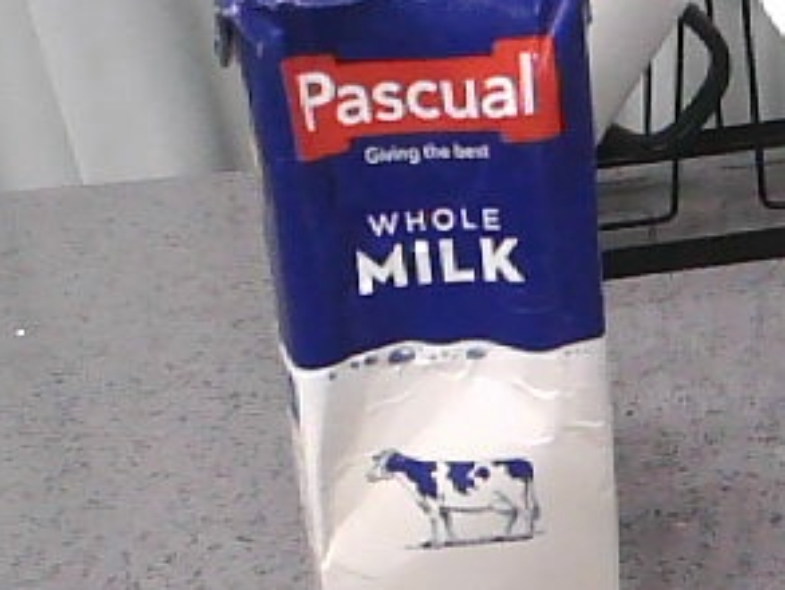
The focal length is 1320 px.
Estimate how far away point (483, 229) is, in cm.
27.6
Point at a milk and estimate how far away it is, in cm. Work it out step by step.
Location: (416, 97)
Edges: (281, 313), (599, 270)
Span in the image = √((599 - 281)² + (313 - 270)²) = 321 px
Physical span ≈ 6.8 cm
Depth = focal length · physical span / span in the image = 1320 · 6.8 / 321 = 28.0 cm
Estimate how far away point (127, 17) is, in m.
0.675
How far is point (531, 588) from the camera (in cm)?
32.1
